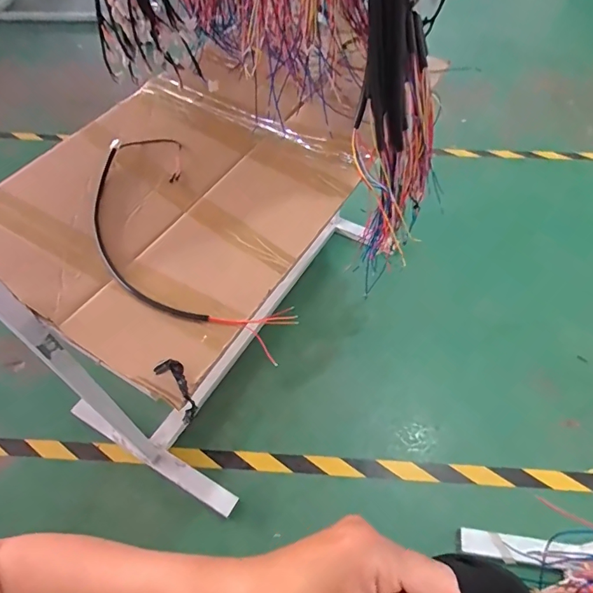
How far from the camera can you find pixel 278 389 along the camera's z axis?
1.138m

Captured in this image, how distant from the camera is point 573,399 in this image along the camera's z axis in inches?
42.64

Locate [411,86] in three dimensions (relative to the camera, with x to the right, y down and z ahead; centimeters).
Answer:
(20.2, -37.0, 76.5)

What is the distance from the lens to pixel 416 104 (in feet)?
2.604

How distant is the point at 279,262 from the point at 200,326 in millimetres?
143

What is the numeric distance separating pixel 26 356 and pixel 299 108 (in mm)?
951

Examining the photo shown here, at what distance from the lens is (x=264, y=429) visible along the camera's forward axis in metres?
1.090

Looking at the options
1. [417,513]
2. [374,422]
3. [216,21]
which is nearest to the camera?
[216,21]

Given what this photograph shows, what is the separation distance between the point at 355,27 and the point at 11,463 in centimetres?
120.8

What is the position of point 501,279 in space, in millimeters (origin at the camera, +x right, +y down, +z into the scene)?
(549, -47, 1168)

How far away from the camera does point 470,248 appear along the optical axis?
118.8 centimetres

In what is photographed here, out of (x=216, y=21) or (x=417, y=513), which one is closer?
(x=216, y=21)

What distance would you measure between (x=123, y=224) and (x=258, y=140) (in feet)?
0.903

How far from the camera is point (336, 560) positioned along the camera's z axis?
222 millimetres

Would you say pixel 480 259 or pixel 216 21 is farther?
pixel 480 259

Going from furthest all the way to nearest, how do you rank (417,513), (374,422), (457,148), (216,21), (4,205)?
(457,148) > (374,422) > (417,513) > (216,21) > (4,205)

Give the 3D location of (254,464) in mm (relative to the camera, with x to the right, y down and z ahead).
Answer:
(-98, 397, 1026)

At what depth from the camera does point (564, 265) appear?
118.2 cm

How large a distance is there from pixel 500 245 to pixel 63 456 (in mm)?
1229

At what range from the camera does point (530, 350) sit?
1.135m

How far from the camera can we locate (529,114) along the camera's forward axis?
5.543 feet

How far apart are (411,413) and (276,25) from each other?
92.7 centimetres

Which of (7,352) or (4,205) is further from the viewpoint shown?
(7,352)
